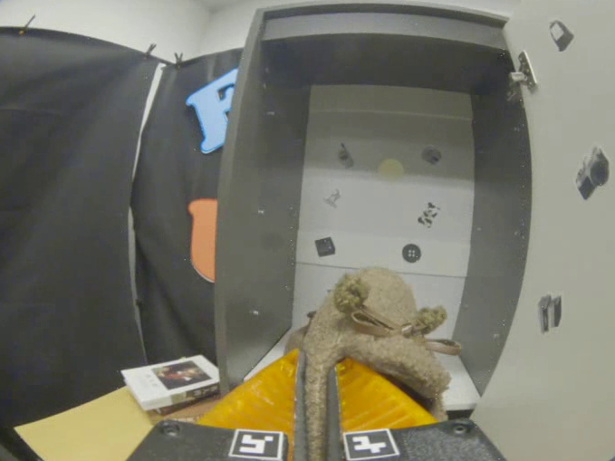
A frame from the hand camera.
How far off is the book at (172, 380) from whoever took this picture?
It's roughly 61.1cm from the lens.
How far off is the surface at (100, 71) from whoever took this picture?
It's roughly 67.5cm from the lens.
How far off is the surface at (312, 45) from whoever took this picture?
It's roughly 38.8cm from the lens.
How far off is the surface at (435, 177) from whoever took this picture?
It's roughly 53.3cm from the lens.
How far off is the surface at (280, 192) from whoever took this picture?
It's roughly 47.7cm from the lens.
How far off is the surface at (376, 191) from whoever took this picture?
It's roughly 56.5cm from the lens.
